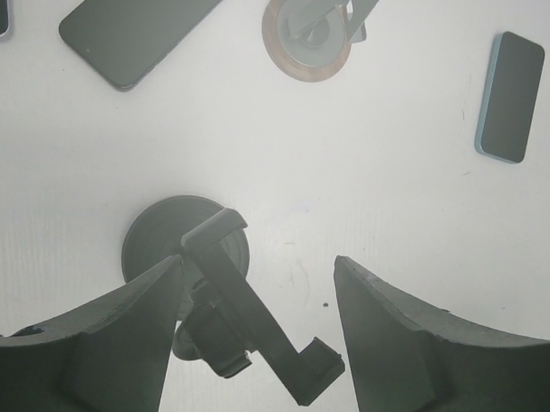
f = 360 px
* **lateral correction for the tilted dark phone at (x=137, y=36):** Left.
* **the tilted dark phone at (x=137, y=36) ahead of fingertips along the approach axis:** 23.0 cm.
